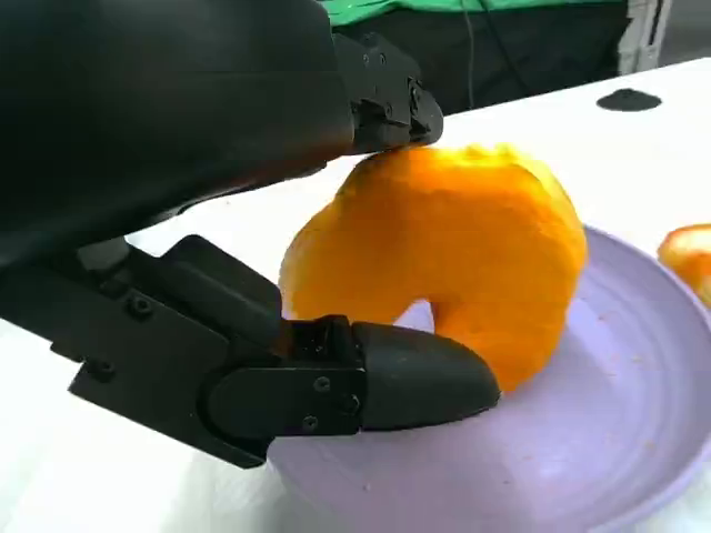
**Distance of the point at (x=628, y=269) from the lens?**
Approx. 21.1 cm

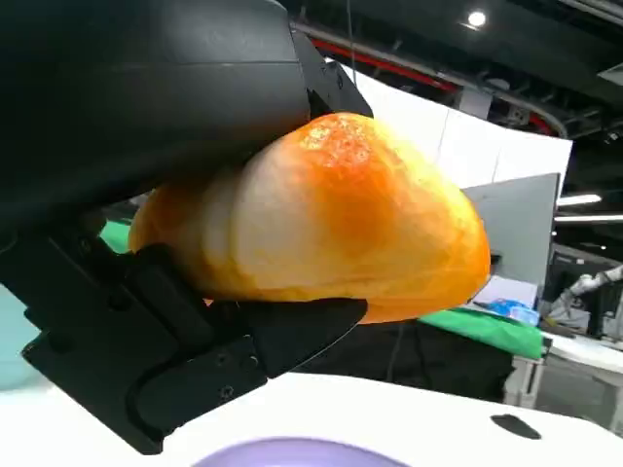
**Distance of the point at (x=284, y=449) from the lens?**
Approx. 25.1 cm

